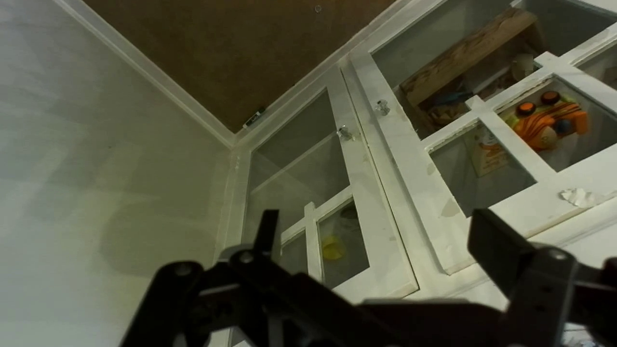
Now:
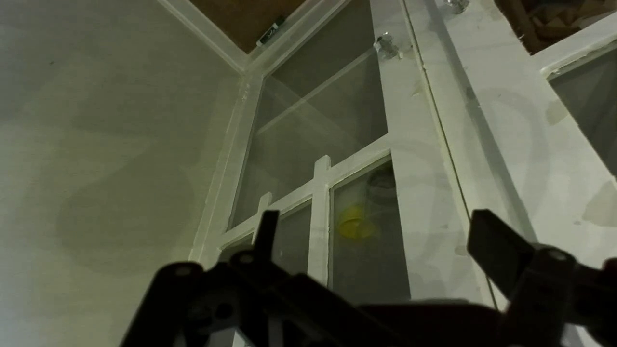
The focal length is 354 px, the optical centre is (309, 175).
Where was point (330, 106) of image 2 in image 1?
[308, 171]
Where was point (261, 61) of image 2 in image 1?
[248, 140]
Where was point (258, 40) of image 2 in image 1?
[244, 124]
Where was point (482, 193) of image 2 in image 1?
[403, 212]
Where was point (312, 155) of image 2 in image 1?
[299, 205]
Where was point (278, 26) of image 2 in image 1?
[260, 113]
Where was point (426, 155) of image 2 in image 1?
[373, 195]
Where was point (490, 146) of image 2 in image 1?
[404, 187]
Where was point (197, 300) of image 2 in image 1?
on the gripper
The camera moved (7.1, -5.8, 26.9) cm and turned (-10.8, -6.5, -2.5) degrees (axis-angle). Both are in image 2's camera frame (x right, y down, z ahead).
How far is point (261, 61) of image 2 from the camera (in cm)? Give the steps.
Match in image 1: (248, 140)
Lens distortion: small
Corrected for the turn = (248, 140) rotated by (10.8, 6.5, 2.5) degrees = (290, 70)
Disparity in x = 290 - 261 = 29 px
Pixels from centre = 290 - 309 = -19 px
Depth = (focal length × move right - pixels from centre × move ahead) / disparity = (354 × 7.1 - (-19) × 26.9) / 29 = (2513.4 - (-511.1)) / 29 = 3024.5 / 29 = 104.3 cm
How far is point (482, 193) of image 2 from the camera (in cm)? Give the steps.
Match in image 1: (403, 212)
Lens distortion: small
Corrected for the turn = (403, 212) rotated by (10.8, 6.5, 2.5) degrees = (447, 150)
Disparity in y = 150 - 193 = -43 px
Pixels from centre = 150 - 175 = -25 px
Depth = (focal length × move down - pixels from centre × move ahead) / disparity = (354 × (-5.8) - (-25) × 26.9) / (-43) = (-2053.2 - (-672.5)) / (-43) = -1380.7 / (-43) = 32.1 cm
